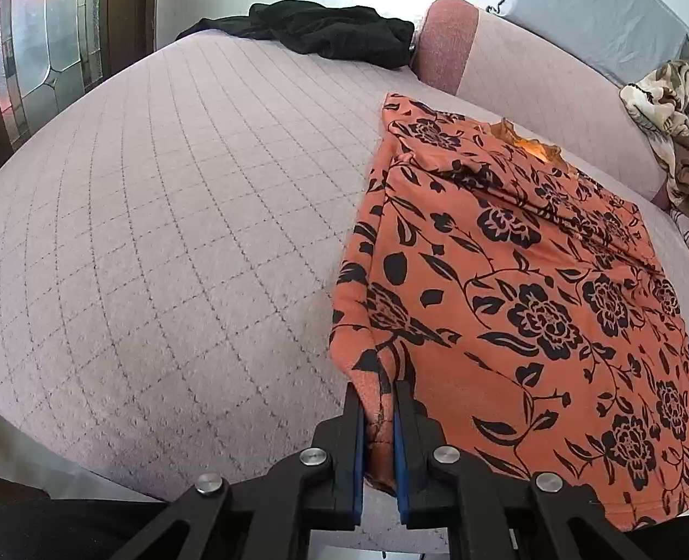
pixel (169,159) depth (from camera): 267mm
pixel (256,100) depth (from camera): 374mm
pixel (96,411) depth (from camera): 141mm
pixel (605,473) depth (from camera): 149mm
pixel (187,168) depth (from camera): 262mm
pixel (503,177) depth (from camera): 320mm
